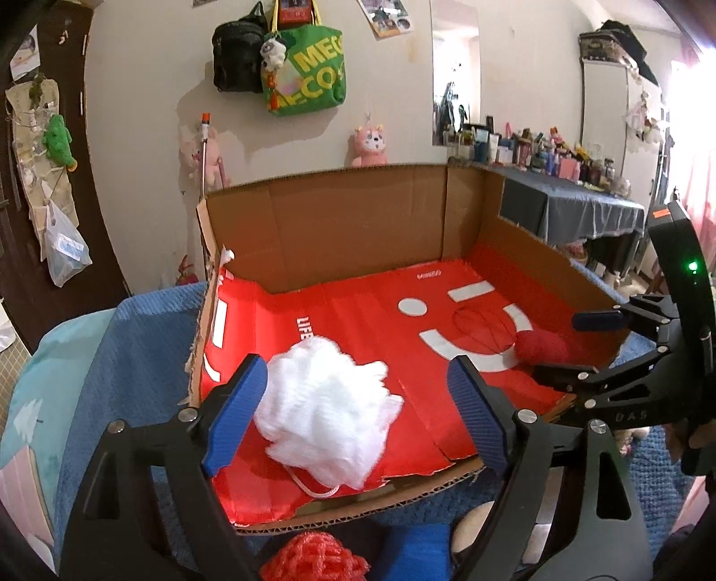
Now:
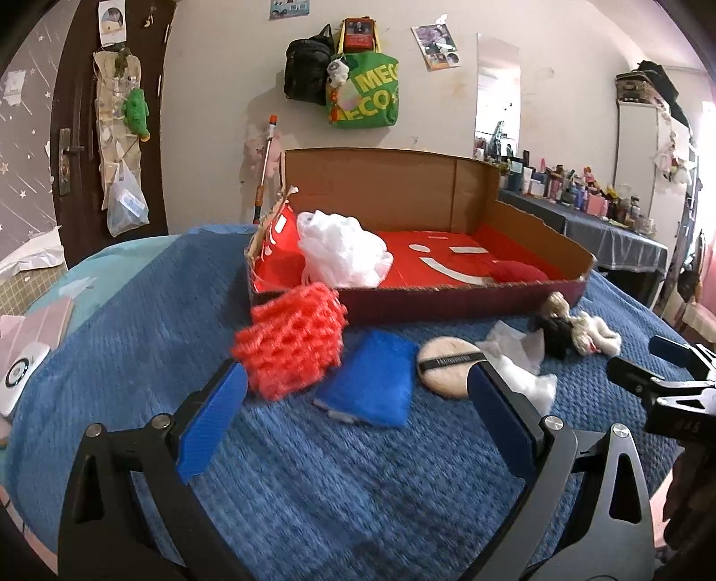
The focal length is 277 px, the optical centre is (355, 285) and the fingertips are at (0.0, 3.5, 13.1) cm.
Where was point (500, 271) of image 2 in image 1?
[530, 350]
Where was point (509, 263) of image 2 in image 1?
[540, 338]
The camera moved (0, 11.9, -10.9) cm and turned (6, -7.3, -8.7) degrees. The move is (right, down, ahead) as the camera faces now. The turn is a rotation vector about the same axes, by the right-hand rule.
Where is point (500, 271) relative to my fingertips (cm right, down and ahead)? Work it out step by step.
Same point in image 1: (530, 350)
Lens distortion: too large to triangulate
Estimated depth ≈ 28.6 cm
Right of the camera ≈ 16.6 cm
Down from the camera ≈ -1.6 cm
Offset = (right, down, depth) - fingertips = (16.6, -1.6, 28.6) - (0.0, 3.5, 13.1) = (16.6, -5.1, 15.5) cm
Between the fingers? no
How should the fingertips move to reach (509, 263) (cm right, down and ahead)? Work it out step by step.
Same point in image 1: (540, 338)
Lens distortion: too large to triangulate
Estimated depth ≈ 28.7 cm
Right of the camera ≈ 17.9 cm
Down from the camera ≈ -2.5 cm
Offset = (right, down, depth) - fingertips = (17.9, -2.5, 28.7) - (0.0, 3.5, 13.1) = (17.9, -6.0, 15.6) cm
Between the fingers? no
